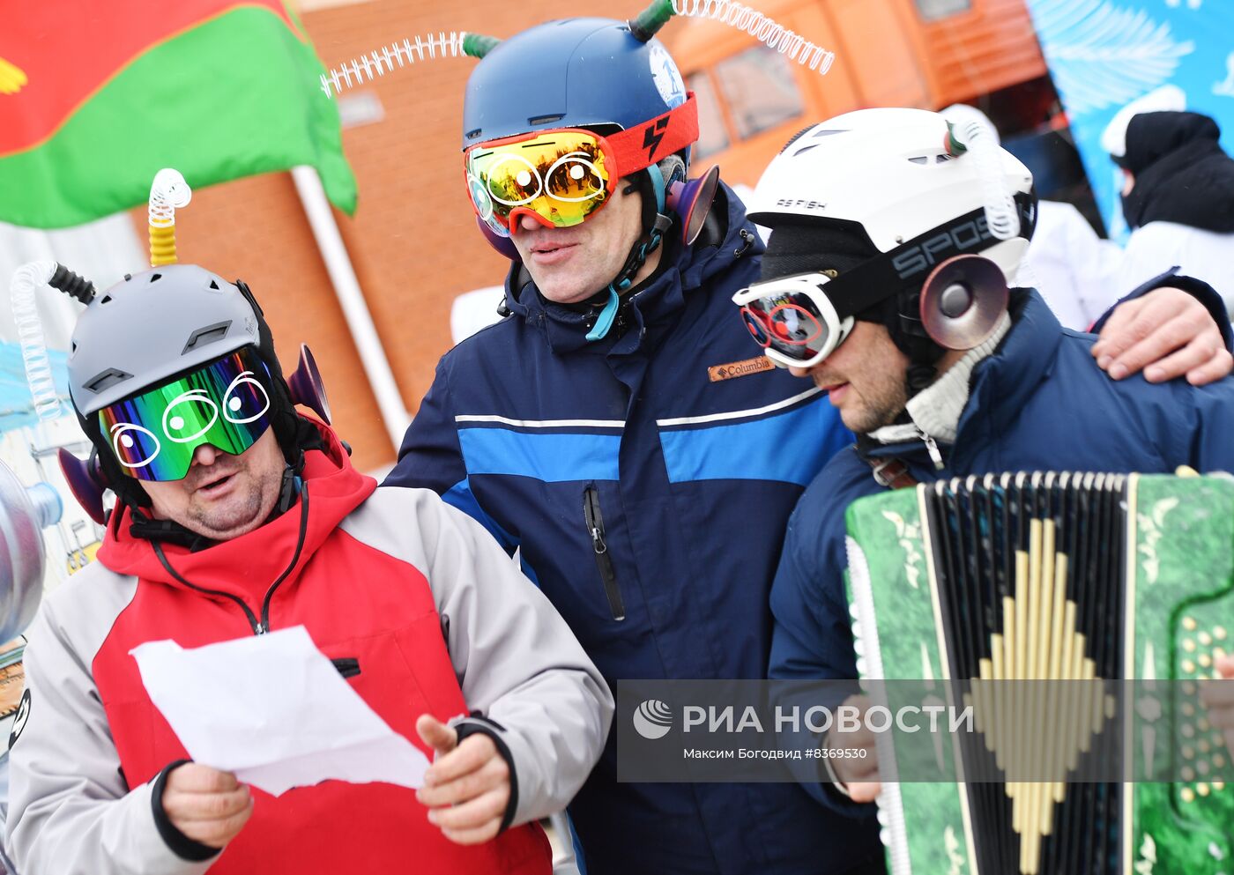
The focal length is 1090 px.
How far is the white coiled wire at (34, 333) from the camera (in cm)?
249.8
